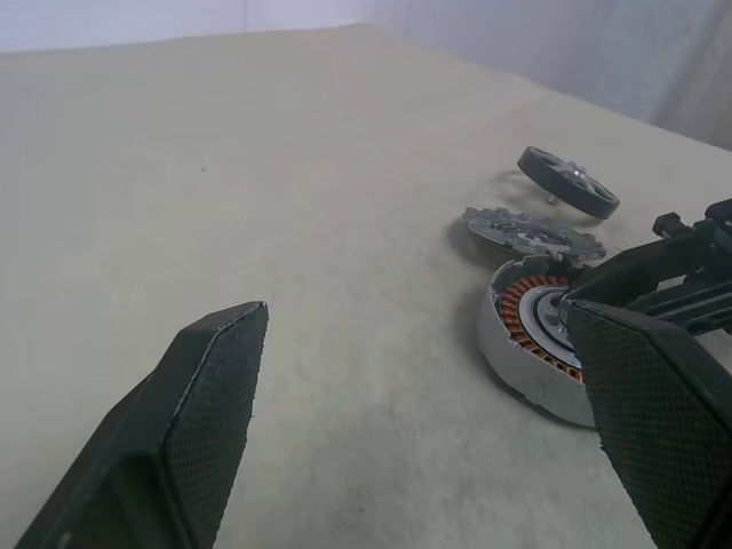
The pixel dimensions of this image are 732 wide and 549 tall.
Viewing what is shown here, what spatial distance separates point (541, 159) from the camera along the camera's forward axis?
304 mm

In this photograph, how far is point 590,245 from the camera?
0.847ft

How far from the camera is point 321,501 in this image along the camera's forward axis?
0.463 feet

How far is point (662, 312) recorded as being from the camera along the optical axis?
0.595 ft

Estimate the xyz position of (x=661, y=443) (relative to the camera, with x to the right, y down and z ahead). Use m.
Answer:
(0.046, 0.026, 0.069)

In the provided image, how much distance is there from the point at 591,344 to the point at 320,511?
0.319 feet

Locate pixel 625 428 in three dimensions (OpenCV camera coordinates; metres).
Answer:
(0.046, 0.027, 0.079)

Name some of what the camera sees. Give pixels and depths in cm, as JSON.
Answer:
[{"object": "lid", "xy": [532, 232], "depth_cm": 26.4}]

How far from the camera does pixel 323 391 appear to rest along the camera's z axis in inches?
6.79

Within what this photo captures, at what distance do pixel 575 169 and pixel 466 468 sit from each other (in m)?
0.238

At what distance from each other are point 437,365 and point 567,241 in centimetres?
12.4

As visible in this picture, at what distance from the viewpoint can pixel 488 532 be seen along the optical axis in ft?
0.459

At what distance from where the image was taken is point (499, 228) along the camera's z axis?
0.849ft

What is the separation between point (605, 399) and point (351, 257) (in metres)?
0.165

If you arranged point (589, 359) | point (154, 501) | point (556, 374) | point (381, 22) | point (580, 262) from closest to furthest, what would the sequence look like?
1. point (154, 501)
2. point (589, 359)
3. point (556, 374)
4. point (580, 262)
5. point (381, 22)

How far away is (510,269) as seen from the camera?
0.219m

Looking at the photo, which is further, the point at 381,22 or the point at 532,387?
the point at 381,22

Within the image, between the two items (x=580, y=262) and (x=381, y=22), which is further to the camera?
(x=381, y=22)
